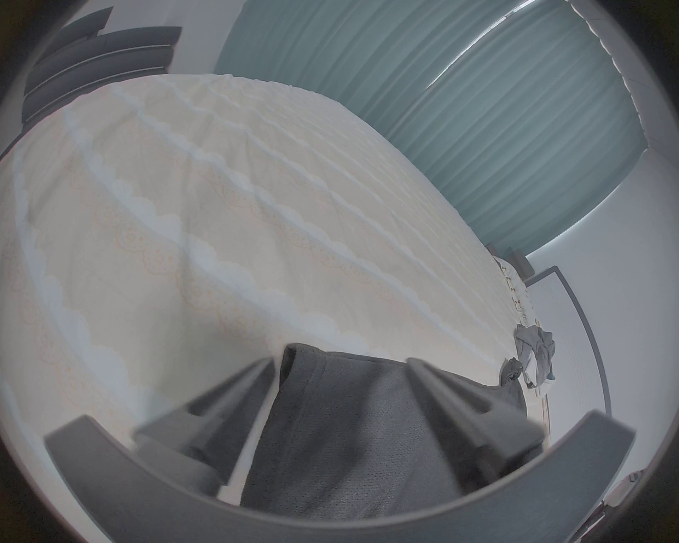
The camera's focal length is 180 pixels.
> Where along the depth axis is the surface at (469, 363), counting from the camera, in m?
0.202 m
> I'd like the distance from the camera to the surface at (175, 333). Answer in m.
0.065 m
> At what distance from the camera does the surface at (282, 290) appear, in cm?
10.9 cm
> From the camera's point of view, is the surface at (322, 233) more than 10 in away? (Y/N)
N
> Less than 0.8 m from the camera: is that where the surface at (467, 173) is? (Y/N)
N
